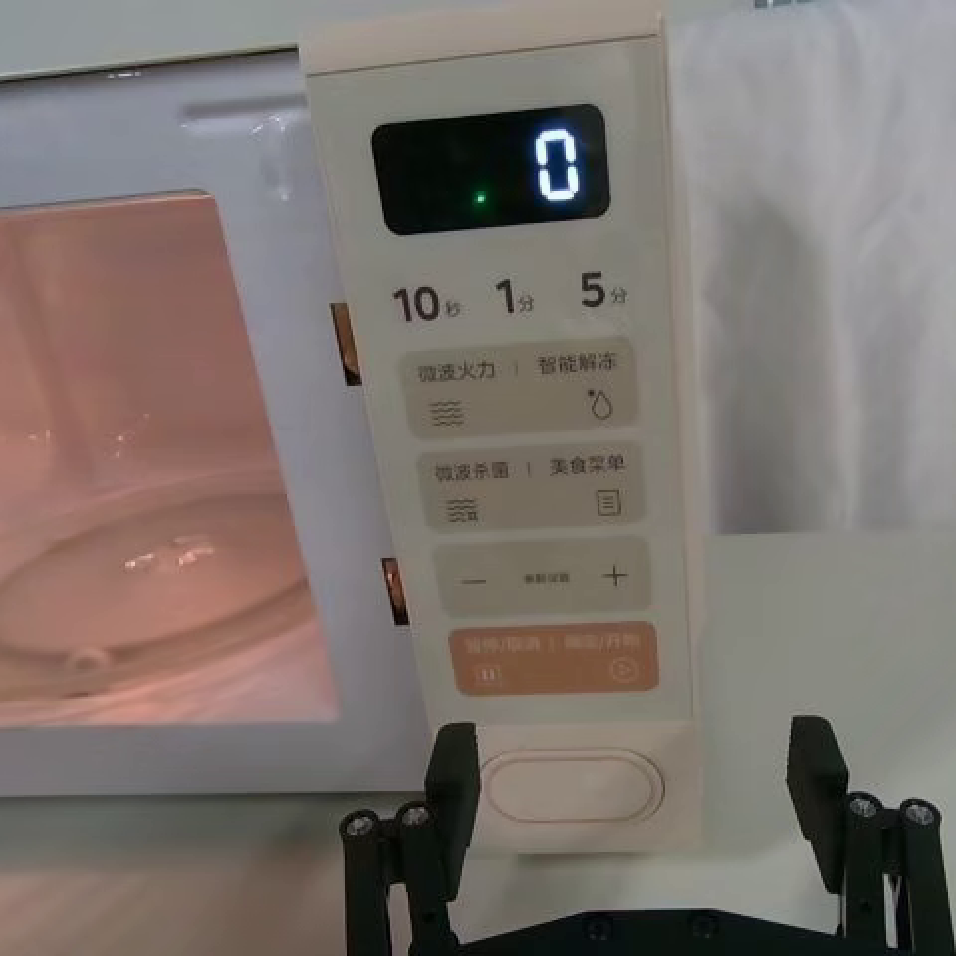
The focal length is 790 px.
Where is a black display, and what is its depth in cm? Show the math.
Location: (514, 168)
Edges: (380, 181), (606, 158)
Apparent span = √((606 − 380)² + (181 − 158)²) = 227 px
Real span ≈ 5.2 cm
Depth = focal length × real span ÷ apparent span = 790 × 5.2 ÷ 227 = 18.1 cm
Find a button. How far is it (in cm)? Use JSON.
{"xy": [600, 785], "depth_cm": 23.9}
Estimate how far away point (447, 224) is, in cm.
18.1
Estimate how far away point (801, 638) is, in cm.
37.8
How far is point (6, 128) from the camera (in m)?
0.180
